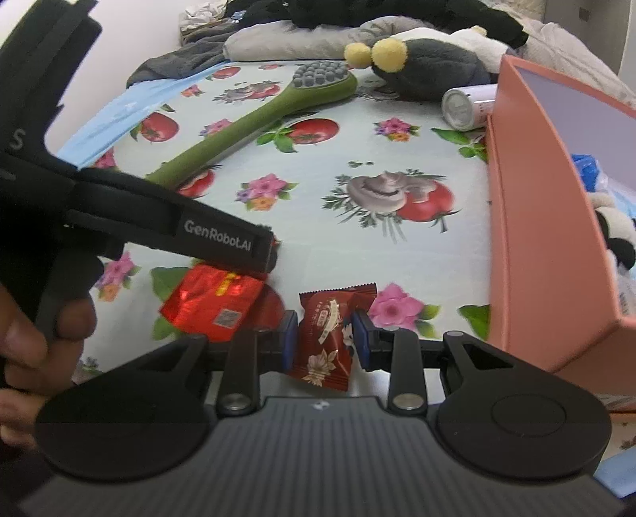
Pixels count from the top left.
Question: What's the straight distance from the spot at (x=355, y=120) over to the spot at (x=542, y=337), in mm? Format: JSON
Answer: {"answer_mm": 347}

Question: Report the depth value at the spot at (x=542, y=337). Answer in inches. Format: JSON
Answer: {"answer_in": 3.8}

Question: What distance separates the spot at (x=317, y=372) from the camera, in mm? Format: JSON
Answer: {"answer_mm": 141}

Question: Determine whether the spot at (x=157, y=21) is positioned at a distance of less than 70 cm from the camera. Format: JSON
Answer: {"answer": false}

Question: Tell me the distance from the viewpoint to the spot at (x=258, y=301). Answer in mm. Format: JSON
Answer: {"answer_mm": 209}

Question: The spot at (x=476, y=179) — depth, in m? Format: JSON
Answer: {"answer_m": 0.279}

